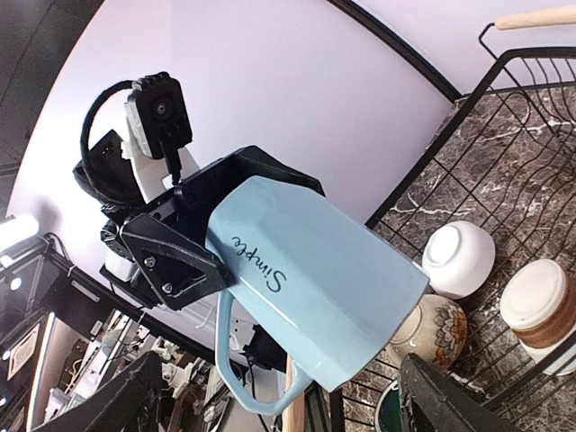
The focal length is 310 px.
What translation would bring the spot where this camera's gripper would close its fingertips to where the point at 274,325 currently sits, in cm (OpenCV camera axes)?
(-0.3, -0.2, 4.3)

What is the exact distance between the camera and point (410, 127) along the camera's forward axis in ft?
2.420

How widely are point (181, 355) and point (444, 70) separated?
1630 millimetres

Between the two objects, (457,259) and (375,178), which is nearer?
(457,259)

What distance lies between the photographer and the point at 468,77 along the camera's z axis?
605 millimetres

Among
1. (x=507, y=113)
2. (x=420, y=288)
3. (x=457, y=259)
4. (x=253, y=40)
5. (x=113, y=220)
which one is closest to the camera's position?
(x=420, y=288)

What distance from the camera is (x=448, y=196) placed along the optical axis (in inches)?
20.60

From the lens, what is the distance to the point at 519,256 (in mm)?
314

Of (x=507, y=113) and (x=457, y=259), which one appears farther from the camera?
(x=507, y=113)

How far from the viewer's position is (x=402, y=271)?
5.26 inches

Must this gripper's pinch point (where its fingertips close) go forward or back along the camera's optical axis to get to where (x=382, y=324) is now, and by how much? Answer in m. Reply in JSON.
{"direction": "forward", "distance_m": 0.026}

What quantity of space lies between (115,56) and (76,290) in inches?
27.76

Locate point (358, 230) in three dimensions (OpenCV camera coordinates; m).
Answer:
(0.039, 0.007, 0.147)

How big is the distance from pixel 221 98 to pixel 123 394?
2.340 ft

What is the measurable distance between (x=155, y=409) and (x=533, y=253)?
41.8cm

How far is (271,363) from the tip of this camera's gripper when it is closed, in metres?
0.562

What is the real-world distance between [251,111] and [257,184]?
1.939ft

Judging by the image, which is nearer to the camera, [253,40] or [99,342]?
[253,40]

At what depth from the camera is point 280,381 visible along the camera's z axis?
665 millimetres

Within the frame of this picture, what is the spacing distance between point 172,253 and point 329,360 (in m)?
0.094

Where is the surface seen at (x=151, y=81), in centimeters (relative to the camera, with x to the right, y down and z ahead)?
(-8.0, -8.4, 16.9)

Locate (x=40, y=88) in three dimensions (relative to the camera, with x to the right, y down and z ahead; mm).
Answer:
(-2399, -1285, 2270)

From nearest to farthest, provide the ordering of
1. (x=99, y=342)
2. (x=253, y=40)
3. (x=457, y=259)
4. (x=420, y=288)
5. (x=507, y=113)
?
(x=420, y=288) < (x=457, y=259) < (x=507, y=113) < (x=253, y=40) < (x=99, y=342)

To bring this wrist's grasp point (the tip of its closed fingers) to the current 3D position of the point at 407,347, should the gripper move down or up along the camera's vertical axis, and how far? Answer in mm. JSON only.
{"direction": "down", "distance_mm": 98}

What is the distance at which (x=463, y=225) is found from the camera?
358mm

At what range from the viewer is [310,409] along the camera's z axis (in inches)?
19.95

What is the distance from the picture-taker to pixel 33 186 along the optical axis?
70.0cm
